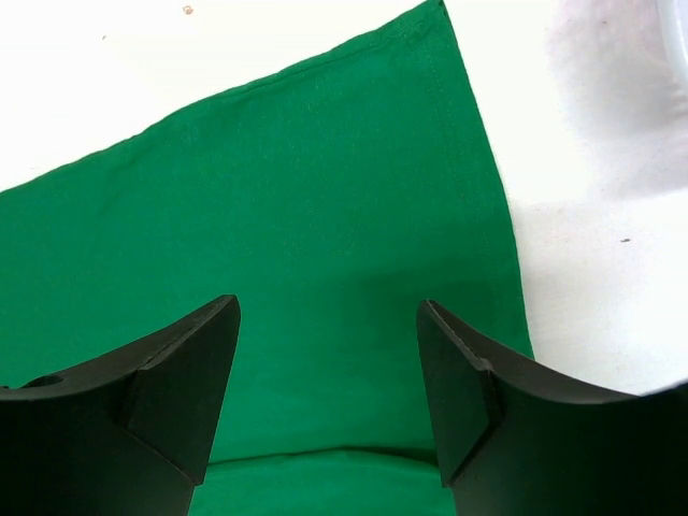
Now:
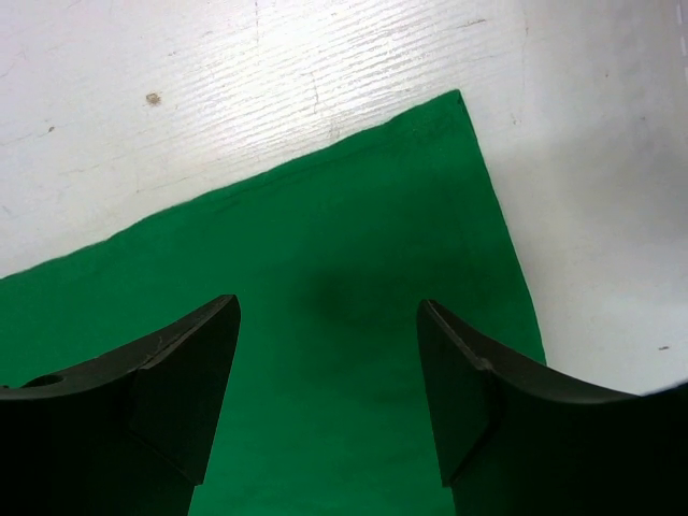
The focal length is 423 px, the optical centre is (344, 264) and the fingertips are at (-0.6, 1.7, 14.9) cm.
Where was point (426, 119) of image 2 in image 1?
[413, 20]
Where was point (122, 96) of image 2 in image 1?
[163, 7]
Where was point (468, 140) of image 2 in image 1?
[449, 43]
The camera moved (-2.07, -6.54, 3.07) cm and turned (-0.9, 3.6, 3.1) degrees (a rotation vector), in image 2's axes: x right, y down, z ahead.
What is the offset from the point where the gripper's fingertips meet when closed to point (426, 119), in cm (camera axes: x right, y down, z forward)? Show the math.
Match in image 1: (413, 20)
Lens distortion: small
With the camera's turn undone = (413, 20) rotated by (0.9, -3.6, -3.1) degrees = (373, 10)
Shift in y = 10 - 119 = -109 px
Pixels from centre = 10 - 264 = -254 px
Depth = (focal length × move down - pixels from centre × move ahead) / shift = (423 × (-6.54) - (-254) × 3.07) / (-109) = (-2766.42 - (-779.78)) / (-109) = -1986.64 / (-109) = 18.2 cm
Right of the camera = (x - centre x) × depth / focal length = (426 - 344) × 18.2 / 423 = 3.5 cm
Down from the camera = (y - centre y) × depth / focal length = (119 - 264) × 18.2 / 423 = -6.2 cm
From the fingertips = (right, down, depth) - fingertips = (3.5, -6.2, 18.2) - (-0.6, 1.7, 14.9) = (4.1, -7.9, 3.3) cm
Is that point where the fingertips would close? no
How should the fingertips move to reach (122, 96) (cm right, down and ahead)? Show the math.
Match in image 1: (163, 7)
Lens distortion: small
With the camera's turn undone = (163, 7) rotated by (0.9, -3.6, -3.1) degrees = (114, 1)
Shift in y = 1 - 96 = -95 px
Pixels from centre = 1 - 264 = -263 px
Depth = (focal length × move down - pixels from centre × move ahead) / shift = (423 × (-6.54) - (-263) × 3.07) / (-95) = (-2766.42 - (-807.41)) / (-95) = -1959.01 / (-95) = 20.6 cm
Right of the camera ≈ -11.0 cm
Down from the camera ≈ -8.3 cm
From the fingertips = (right, down, depth) - fingertips = (-11.0, -8.3, 20.6) - (-0.6, 1.7, 14.9) = (-10.4, -10.0, 5.7) cm
Is that point where the fingertips would close? no
